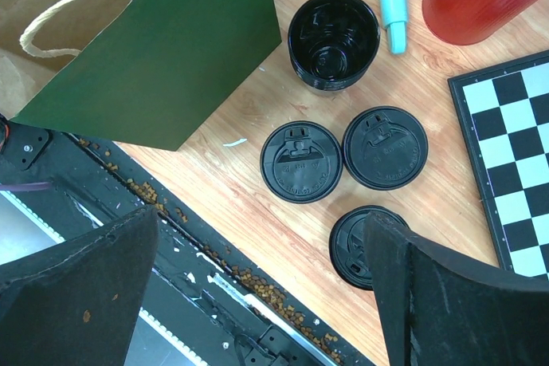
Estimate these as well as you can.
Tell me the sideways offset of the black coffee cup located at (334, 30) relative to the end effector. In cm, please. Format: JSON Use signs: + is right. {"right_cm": 7.5}
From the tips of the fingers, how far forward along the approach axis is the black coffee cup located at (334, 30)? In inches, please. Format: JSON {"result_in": 11.7}
